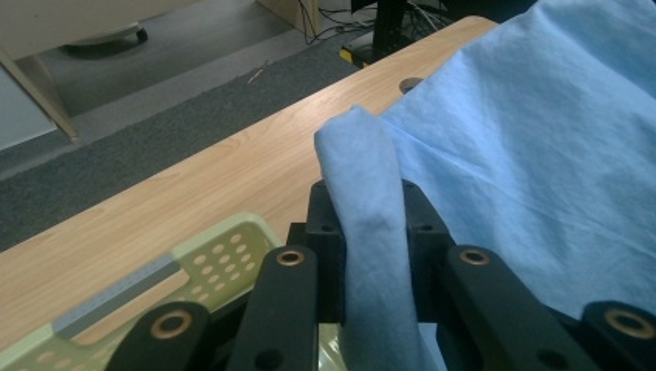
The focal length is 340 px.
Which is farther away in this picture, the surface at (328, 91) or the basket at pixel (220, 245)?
That would be the surface at (328, 91).
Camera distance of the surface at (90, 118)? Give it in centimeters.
134.3 cm from the camera.
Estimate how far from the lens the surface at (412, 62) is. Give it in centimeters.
52.0 cm from the camera.
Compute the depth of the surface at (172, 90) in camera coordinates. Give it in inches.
Roughly 57.0 in.
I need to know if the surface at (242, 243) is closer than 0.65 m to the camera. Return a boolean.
true
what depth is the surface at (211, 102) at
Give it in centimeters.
About 138.9 cm.
